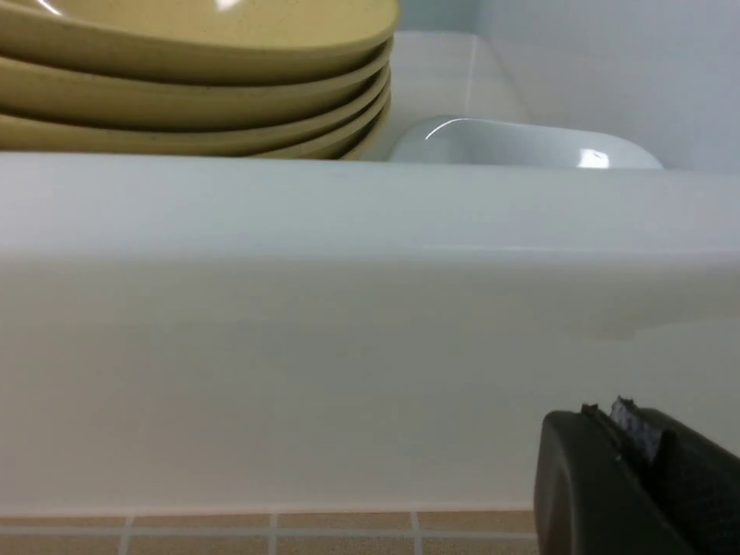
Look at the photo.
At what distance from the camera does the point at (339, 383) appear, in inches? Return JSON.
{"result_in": 7.2}
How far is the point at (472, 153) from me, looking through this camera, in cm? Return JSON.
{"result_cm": 32.9}
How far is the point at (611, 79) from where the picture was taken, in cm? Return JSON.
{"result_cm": 38.2}
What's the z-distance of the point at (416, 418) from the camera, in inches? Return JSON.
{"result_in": 7.9}
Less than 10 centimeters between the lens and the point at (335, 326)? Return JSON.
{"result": false}
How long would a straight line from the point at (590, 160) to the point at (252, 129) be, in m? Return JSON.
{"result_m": 0.182}
